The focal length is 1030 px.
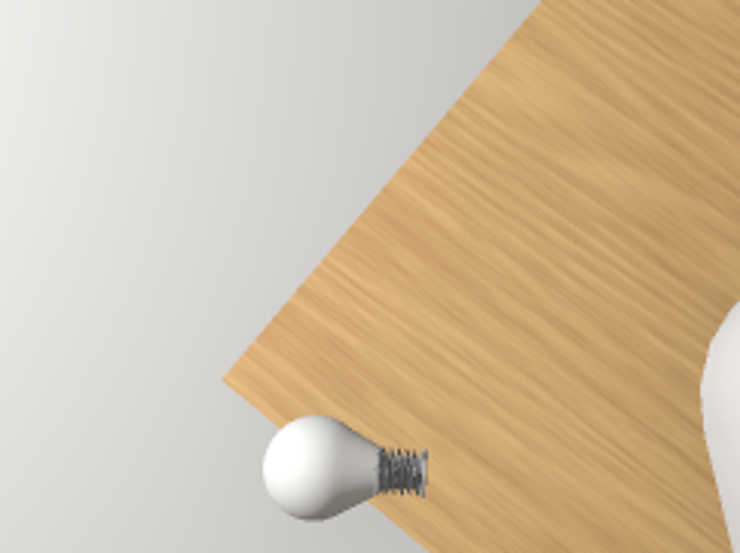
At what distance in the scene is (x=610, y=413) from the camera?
264 mm

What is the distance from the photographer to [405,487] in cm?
25.0

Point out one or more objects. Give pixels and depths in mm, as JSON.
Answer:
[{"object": "bulb", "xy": [334, 468], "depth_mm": 243}]

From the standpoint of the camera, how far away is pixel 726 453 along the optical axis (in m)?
0.24

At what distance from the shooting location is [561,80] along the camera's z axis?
0.28m

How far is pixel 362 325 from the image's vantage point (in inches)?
10.76

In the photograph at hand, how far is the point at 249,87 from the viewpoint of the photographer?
0.954ft
